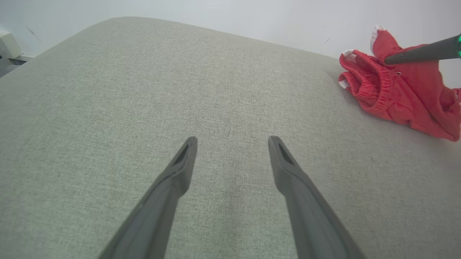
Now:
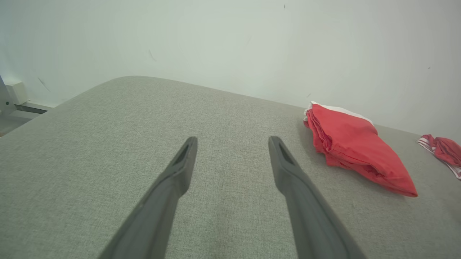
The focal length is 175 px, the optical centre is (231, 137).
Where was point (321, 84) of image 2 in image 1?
[344, 26]
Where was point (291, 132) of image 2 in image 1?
[307, 78]
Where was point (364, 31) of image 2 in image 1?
out of view
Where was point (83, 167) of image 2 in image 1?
[72, 114]
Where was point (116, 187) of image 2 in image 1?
[110, 135]
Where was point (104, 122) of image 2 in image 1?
[93, 66]
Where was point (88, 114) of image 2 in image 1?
[75, 58]
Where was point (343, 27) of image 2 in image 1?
out of view
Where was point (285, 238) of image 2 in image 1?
hidden
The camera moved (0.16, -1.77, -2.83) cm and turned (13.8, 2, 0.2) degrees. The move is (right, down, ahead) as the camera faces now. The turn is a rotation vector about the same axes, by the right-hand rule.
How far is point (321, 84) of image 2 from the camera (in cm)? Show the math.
In image 1: (344, 26)
Lens distortion: too large to triangulate
Estimated depth ~ 64.4 cm
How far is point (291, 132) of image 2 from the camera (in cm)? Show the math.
In image 1: (307, 78)
Lens distortion: small
Without the rotation = (307, 78) rotated by (-13.8, -2, -0.2) degrees = (296, 122)
Parallax in y = 122 - 132 = -10 px
Pixels from centre = 122 - 137 = -15 px
Depth = (focal length * move down - pixels from centre * move ahead) / parallax = (175 * (-1.77) - (-15) * (-2.83)) / (-10) = (-309.75 - 42.45) / (-10) = -352.2 / (-10) = 35.2 cm
